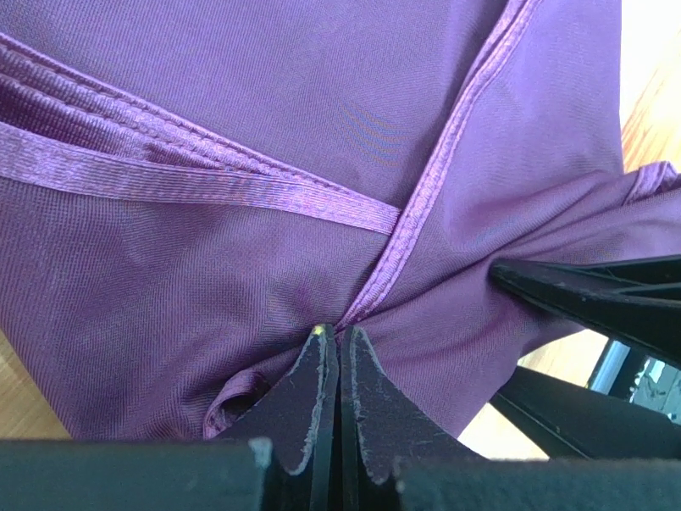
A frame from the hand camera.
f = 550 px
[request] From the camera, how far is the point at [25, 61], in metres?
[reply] Roughly 0.104 meters
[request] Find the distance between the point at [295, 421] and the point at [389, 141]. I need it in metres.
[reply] Roughly 0.101 meters
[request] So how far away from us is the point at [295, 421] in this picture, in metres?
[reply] Roughly 0.084 meters
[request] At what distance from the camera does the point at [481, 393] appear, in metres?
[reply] Roughly 0.175 meters
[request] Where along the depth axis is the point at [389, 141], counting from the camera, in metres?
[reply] Roughly 0.163 meters
